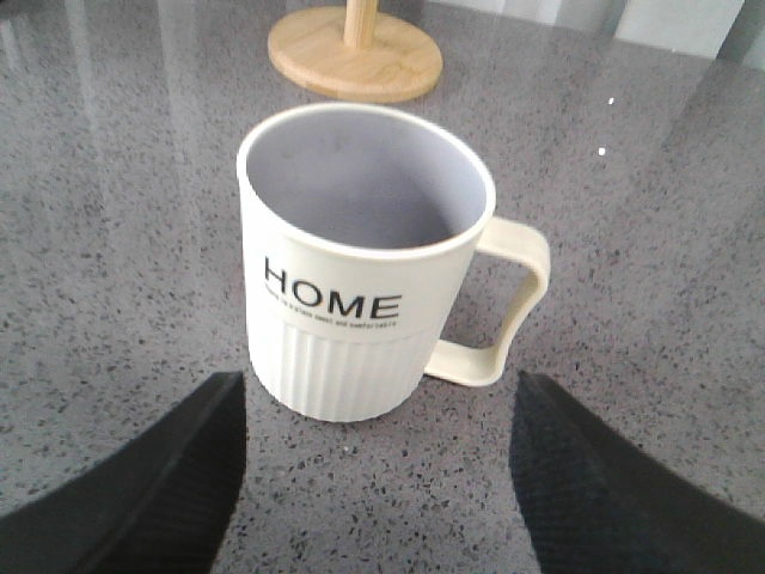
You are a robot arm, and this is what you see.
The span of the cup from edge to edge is 102 millimetres.
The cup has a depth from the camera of 167 millimetres.
